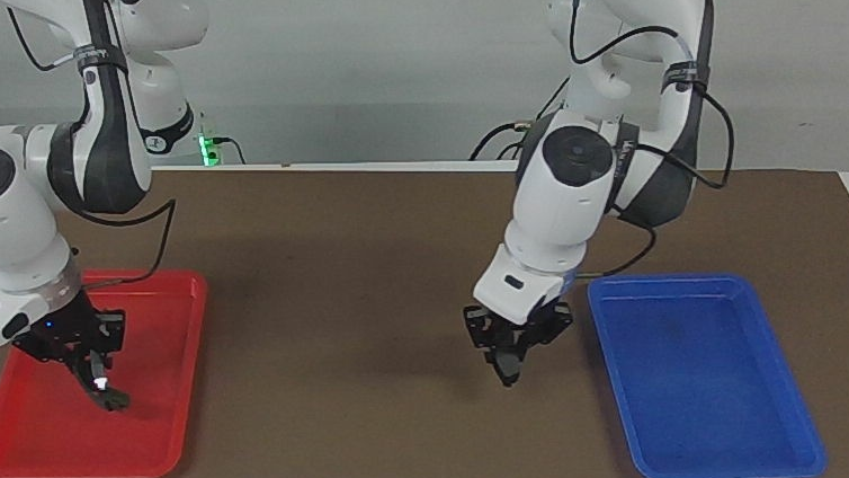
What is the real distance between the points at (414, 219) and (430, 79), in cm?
81.1
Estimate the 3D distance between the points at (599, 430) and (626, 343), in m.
0.154
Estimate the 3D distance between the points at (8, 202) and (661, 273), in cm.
90.7
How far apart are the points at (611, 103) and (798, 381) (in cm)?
56.9
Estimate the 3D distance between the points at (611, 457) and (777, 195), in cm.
63.3
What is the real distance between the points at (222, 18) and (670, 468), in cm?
141.8
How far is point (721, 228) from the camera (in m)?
1.170
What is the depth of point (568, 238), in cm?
69.2
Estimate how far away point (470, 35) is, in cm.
174.9
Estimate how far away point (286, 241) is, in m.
1.143
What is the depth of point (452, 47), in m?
1.772
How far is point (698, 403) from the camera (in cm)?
97.8
